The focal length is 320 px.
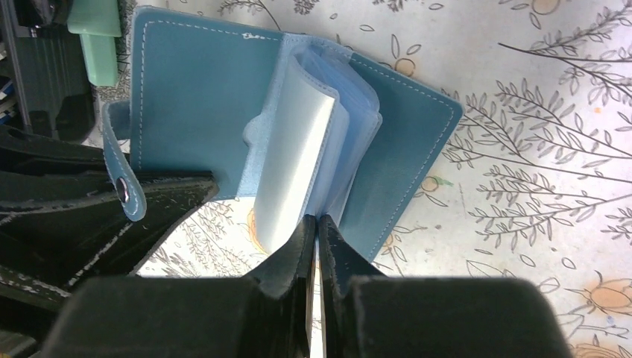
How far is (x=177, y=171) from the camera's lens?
6.34 inches

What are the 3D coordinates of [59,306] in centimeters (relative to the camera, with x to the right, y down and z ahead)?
(-11.0, 5.2, 13.5)

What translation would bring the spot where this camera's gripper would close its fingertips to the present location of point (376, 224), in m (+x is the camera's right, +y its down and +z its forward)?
(0.032, 0.004, 0.023)

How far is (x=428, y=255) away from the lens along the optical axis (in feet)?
0.571

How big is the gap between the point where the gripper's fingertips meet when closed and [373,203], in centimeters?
3.4

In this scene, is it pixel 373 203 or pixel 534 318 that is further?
pixel 373 203

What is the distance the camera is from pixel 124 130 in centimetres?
14.1

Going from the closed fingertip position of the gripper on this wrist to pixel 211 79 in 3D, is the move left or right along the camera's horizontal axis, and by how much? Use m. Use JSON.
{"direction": "left", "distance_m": 0.046}

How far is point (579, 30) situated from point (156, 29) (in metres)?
0.161

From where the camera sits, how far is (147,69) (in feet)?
0.414

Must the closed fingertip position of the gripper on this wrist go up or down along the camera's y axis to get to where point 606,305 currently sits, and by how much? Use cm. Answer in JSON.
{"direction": "down", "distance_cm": 3.6}

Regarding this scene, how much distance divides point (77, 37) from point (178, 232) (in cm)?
17.3

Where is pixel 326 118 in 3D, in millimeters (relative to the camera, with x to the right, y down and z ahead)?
(3, -23, 114)

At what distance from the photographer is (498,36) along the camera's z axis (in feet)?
0.442

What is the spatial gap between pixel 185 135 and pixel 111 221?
0.051 meters

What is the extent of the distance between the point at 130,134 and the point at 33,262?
0.203 ft

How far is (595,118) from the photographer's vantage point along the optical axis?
127 mm

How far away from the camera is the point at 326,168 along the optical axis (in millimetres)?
125

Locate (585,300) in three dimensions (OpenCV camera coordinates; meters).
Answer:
(0.120, 0.053, 0.144)

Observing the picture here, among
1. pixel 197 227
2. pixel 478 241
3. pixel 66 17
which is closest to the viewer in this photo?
pixel 478 241

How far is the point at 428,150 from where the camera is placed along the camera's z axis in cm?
15.4

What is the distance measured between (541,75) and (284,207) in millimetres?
121

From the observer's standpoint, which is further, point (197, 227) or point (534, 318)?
point (197, 227)

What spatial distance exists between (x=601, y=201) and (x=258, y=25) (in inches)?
7.48

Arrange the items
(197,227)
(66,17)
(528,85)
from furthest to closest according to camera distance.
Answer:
(197,227) > (66,17) > (528,85)

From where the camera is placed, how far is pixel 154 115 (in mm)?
139
